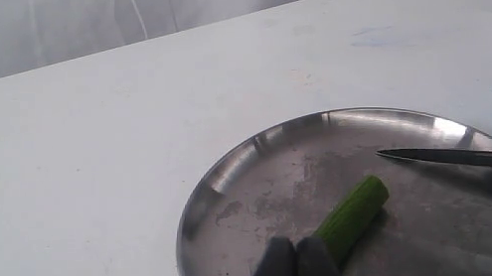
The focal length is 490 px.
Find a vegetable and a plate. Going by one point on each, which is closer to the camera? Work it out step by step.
Vegetable: at (352, 217), depth ≈ 32.1 cm
Plate: at (220, 175), depth ≈ 38.7 cm
Depths: 32.1 < 38.7
Closer: vegetable
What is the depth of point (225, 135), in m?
0.459
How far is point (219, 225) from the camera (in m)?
0.353
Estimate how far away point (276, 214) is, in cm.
35.8
